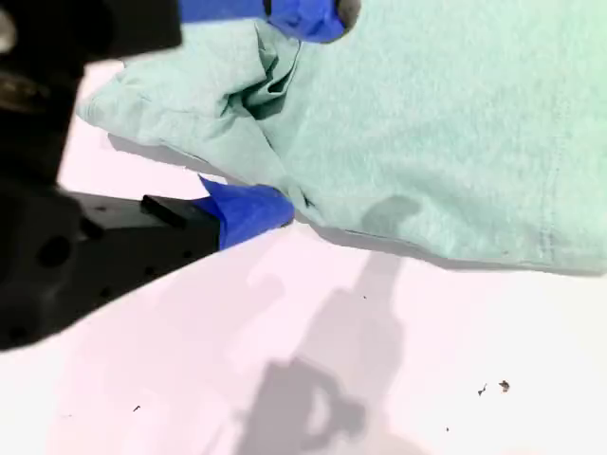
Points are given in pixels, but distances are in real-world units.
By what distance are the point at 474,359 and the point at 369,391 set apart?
0.125 ft

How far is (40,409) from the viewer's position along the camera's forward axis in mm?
233

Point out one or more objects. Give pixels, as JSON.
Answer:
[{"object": "tshirt", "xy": [455, 123]}]

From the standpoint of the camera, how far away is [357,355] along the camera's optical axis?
0.147 meters

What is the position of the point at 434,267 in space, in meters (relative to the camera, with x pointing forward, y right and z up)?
(0.141, 0.038, -0.018)

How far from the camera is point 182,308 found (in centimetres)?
19.7

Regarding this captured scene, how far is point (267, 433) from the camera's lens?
0.516ft

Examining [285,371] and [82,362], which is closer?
[285,371]

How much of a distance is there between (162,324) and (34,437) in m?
0.113

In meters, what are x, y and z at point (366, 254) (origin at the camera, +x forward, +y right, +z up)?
(0.155, 0.016, -0.015)

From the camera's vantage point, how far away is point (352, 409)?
0.143m

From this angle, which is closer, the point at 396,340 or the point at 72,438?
the point at 396,340

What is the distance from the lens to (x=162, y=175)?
231mm

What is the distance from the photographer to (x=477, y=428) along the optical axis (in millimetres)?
123

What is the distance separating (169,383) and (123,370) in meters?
0.034

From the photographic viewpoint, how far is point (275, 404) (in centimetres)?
15.9

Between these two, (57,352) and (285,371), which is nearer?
(285,371)
